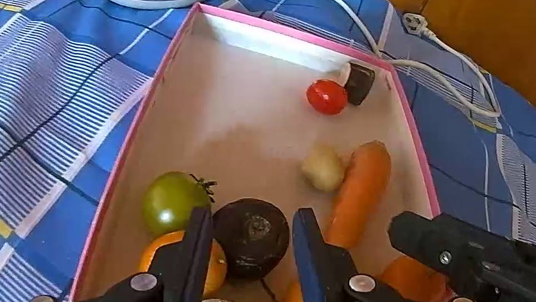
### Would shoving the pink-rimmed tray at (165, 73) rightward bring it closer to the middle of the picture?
yes

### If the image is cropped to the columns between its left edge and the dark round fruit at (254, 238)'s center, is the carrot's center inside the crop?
no

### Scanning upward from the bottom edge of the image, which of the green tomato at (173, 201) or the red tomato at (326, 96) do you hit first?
the green tomato

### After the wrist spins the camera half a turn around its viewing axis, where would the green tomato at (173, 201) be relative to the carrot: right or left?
right

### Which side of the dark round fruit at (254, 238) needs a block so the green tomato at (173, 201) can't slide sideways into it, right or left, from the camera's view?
left

